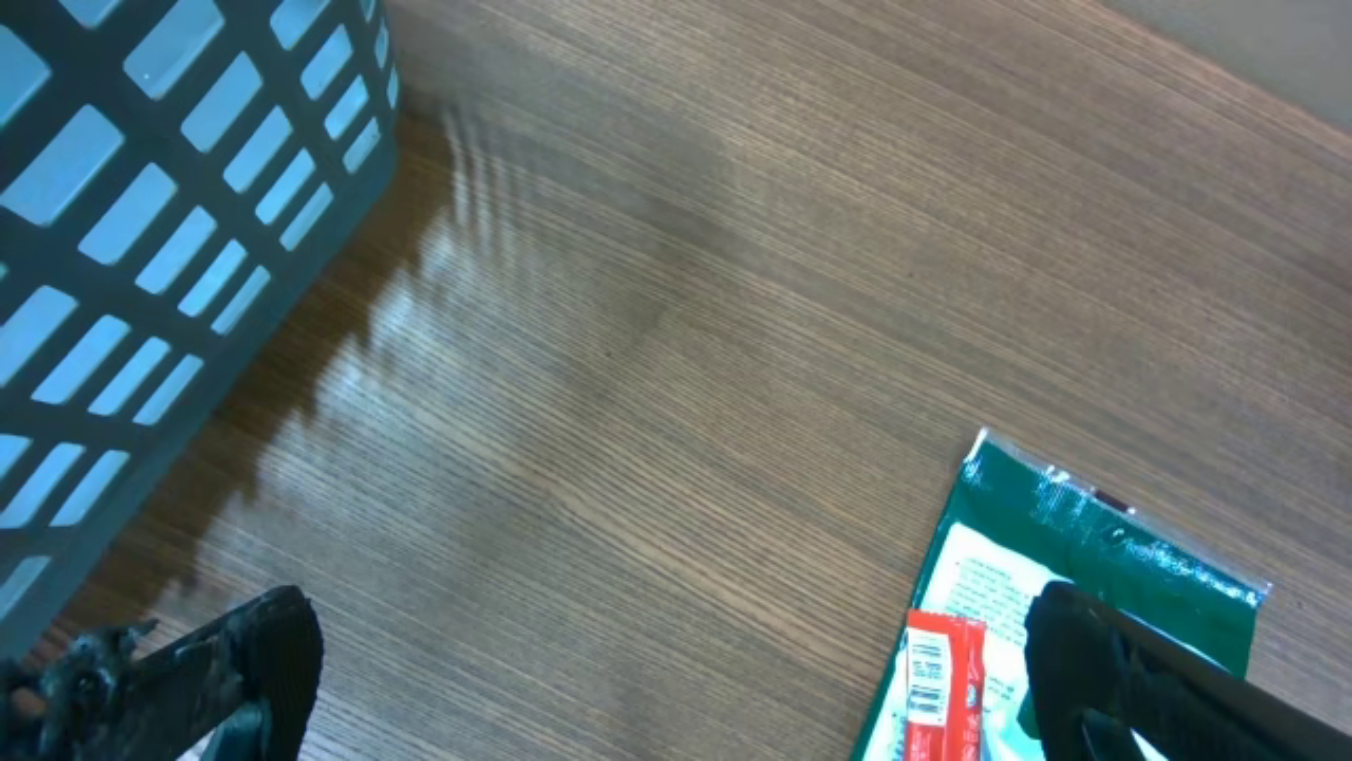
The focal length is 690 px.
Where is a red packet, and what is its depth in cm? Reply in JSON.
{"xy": [945, 641], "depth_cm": 27.6}
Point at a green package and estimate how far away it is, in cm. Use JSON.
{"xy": [1036, 529], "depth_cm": 29.3}
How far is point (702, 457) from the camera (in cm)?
29.0
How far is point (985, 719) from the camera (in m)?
0.269
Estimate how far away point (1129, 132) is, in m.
0.359
